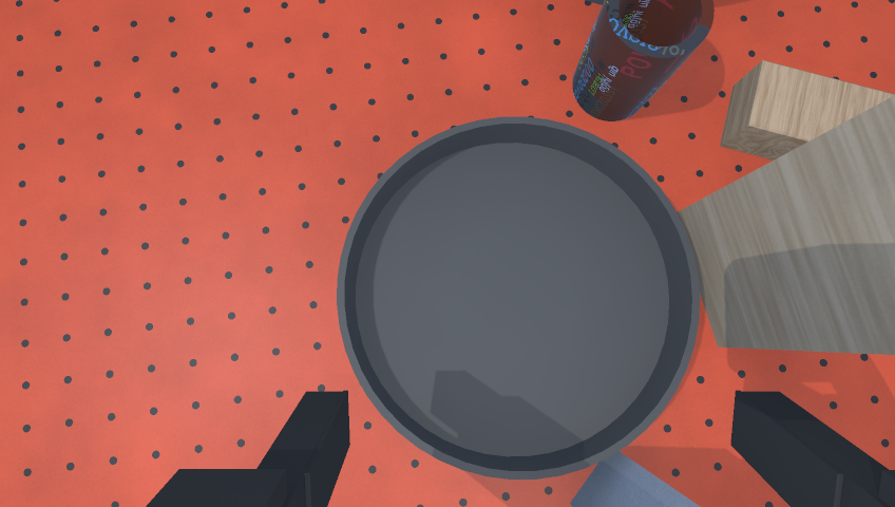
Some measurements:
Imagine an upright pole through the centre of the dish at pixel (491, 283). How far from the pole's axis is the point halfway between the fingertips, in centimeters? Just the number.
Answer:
4.0
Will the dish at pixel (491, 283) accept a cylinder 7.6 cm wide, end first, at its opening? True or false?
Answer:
True.
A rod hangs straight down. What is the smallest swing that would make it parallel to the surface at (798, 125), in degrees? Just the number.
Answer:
90
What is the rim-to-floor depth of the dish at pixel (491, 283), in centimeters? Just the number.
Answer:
1.9
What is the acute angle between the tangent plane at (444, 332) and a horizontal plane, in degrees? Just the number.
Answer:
0
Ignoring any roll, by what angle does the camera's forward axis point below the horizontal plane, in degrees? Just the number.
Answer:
81
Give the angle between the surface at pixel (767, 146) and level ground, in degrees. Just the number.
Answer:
90
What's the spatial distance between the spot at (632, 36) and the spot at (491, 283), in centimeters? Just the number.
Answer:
10.7
